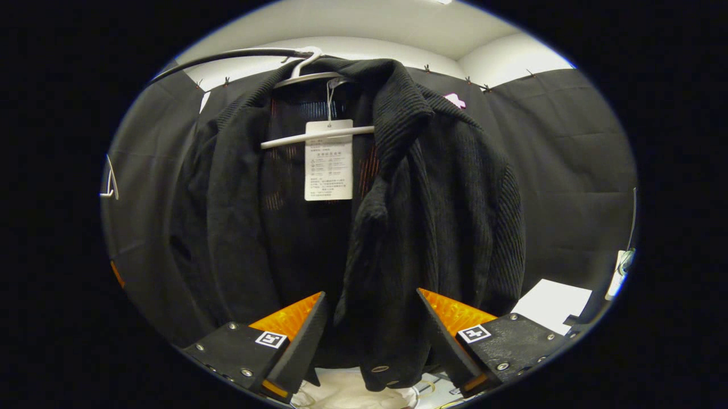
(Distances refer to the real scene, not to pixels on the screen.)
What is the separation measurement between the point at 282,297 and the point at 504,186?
25.2 centimetres

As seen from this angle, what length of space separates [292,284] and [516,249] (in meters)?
0.223

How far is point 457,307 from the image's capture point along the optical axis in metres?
0.090

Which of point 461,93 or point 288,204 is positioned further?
point 461,93

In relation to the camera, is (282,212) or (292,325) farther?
(282,212)

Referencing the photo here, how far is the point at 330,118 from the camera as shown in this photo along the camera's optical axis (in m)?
0.169

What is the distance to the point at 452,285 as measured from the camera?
0.140 meters

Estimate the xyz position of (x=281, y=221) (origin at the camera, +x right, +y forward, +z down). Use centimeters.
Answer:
(-8.4, 16.8, 1.4)

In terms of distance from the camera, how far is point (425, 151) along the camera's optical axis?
0.151m

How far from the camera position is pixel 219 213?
0.114 m

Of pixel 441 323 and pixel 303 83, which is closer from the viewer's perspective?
pixel 441 323

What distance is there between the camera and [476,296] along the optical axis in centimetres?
12.6

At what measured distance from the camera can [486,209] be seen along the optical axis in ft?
0.430

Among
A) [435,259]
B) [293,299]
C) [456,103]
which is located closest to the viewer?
[435,259]

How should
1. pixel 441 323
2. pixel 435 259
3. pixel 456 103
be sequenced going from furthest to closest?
1. pixel 456 103
2. pixel 435 259
3. pixel 441 323

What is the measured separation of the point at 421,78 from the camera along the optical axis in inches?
34.04

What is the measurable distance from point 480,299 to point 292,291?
0.628 feet

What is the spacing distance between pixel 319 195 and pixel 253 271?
0.345 feet

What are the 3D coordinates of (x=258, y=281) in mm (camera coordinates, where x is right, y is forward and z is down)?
(-99, 135, 77)

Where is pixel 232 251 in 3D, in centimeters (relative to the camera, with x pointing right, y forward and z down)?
(-11.2, 11.9, 4.1)

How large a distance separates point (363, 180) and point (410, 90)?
0.320 ft

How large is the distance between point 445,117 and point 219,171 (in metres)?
0.214

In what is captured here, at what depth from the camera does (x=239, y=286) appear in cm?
11.9
